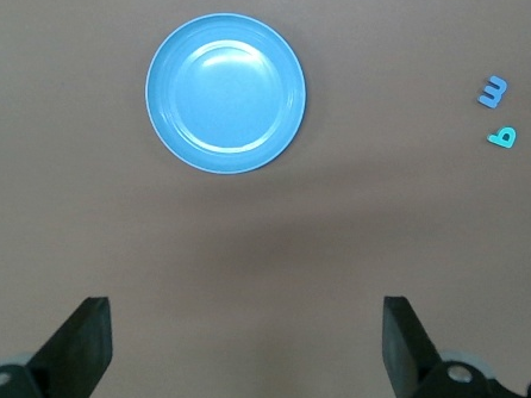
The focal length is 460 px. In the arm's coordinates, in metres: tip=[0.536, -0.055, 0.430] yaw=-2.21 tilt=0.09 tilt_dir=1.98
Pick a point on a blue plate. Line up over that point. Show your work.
Blue plate: pixel (225, 92)
Where the gripper would land: (285, 125)
Gap right in the picture ~ -0.075 m
Gap up in the picture ~ 0.042 m
Picture right, in the arm's axes = (cos(yaw), sin(yaw)) = (cos(-2.21), sin(-2.21)) = (-0.597, -0.803)
Picture up, in the arm's axes = (-sin(yaw), cos(yaw)) = (0.803, -0.597)
Move = gap right * picture right + gap up * picture up = -0.075 * (-0.597, -0.803) + 0.042 * (0.803, -0.597) = (0.079, 0.035) m
Target = tip + move = (0.536, -0.055) + (0.079, 0.035) = (0.615, -0.020) m
Distance to move = sqrt(0.079**2 + 0.035**2) = 0.086 m
Lined up to begin with (within 0.02 m)? 0.086 >= 0.02, so no
